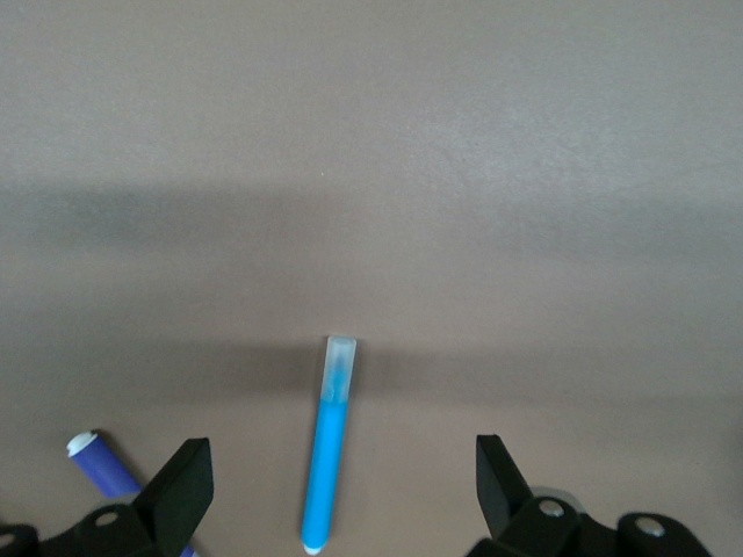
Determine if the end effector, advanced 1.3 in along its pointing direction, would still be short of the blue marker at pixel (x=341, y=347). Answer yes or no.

Yes.

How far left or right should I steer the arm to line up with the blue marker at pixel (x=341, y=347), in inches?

Left by 0.2 in.

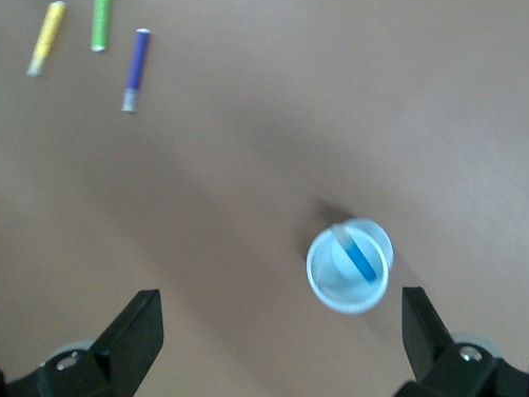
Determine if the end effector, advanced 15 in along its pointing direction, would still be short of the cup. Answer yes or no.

No.

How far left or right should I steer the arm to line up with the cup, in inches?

Right by 2.0 in.

